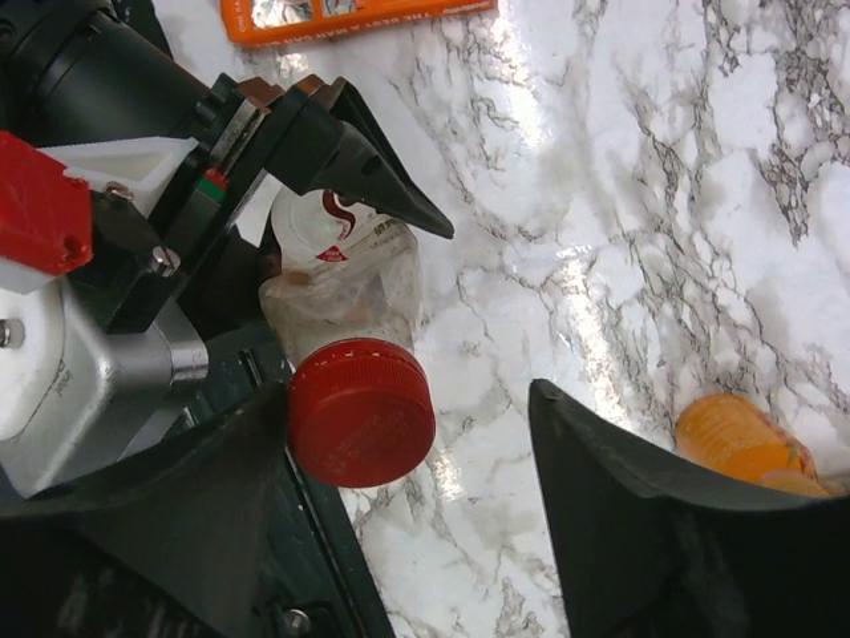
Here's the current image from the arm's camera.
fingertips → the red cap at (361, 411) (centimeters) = 2
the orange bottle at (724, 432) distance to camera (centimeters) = 33
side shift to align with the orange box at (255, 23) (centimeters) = 10 left
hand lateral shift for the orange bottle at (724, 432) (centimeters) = 20 right
